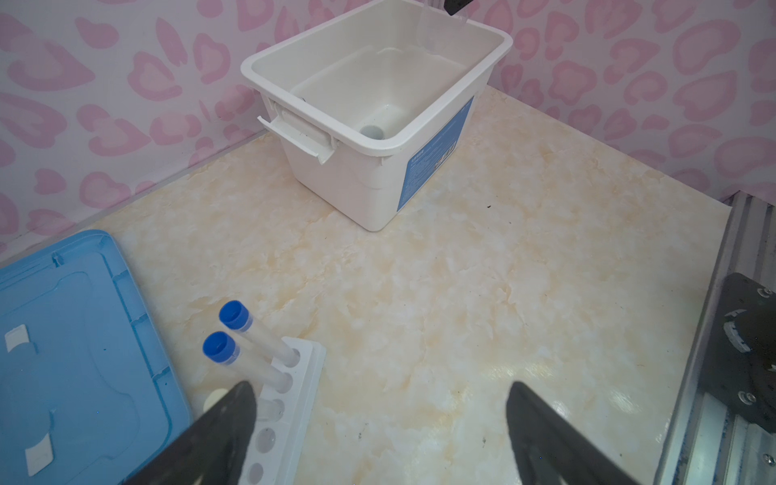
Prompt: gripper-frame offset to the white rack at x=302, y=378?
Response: 7.1 centimetres left, 14.2 centimetres down, 12.1 centimetres forward

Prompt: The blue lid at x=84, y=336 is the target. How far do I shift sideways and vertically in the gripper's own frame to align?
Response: 34.2 centimetres left, 14.8 centimetres down

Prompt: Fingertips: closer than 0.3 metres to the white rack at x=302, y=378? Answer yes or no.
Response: yes

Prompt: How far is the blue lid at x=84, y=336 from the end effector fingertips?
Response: 41.5 centimetres

